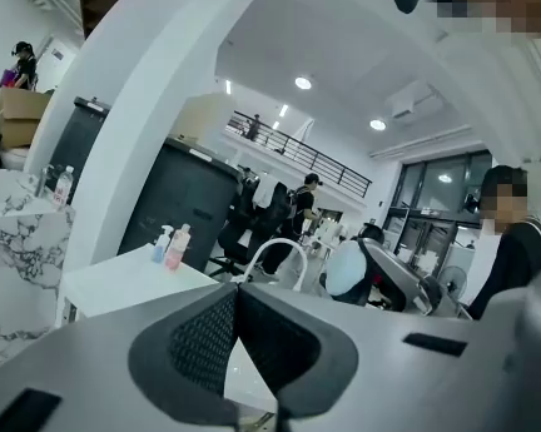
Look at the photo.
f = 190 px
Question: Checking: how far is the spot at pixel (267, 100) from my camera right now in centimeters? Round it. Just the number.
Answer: 601

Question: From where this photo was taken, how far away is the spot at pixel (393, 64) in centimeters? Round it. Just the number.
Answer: 343

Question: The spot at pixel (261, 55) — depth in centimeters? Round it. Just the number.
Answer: 446

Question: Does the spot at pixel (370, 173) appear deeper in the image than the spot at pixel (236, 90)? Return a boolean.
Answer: true

